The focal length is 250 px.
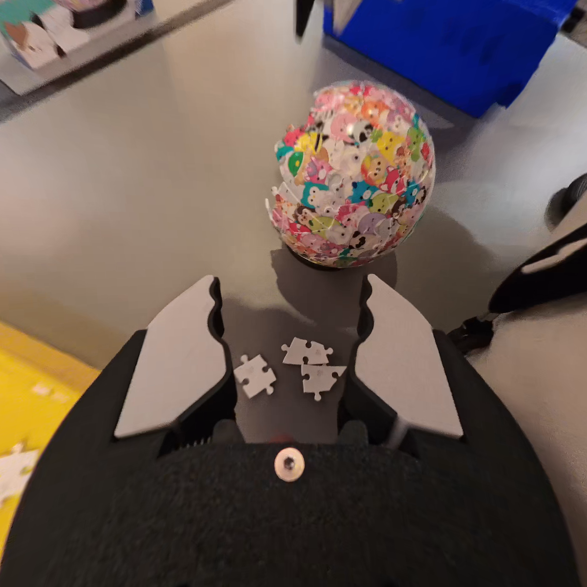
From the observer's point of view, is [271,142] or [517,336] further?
[271,142]

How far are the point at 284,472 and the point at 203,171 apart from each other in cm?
30.2

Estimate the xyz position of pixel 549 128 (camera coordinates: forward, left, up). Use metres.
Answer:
(0.346, -0.360, 0.232)

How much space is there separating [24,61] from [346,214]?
17.40 inches

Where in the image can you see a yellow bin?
(35,384)

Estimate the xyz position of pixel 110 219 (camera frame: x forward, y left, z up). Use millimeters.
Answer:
(249, 185, 75)

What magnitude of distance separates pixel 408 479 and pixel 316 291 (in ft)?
0.659

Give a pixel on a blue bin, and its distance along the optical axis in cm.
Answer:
(444,47), 30.2 cm

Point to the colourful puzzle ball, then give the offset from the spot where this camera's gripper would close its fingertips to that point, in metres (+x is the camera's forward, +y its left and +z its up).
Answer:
[356,174], offset (-0.005, -0.036, 0.057)

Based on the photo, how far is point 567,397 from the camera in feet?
0.372

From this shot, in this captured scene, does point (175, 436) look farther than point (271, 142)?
No

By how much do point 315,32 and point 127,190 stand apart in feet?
1.202

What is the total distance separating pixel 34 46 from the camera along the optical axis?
0.286m

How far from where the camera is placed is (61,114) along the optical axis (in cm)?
28.3

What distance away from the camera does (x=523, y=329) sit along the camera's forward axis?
0.148 meters

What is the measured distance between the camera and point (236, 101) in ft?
1.027

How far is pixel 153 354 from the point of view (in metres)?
0.078

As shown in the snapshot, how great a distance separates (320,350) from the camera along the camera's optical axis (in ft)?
0.734

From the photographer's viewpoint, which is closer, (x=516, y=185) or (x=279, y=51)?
(x=516, y=185)

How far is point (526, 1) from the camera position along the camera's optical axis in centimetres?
36.1

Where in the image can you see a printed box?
(38, 38)
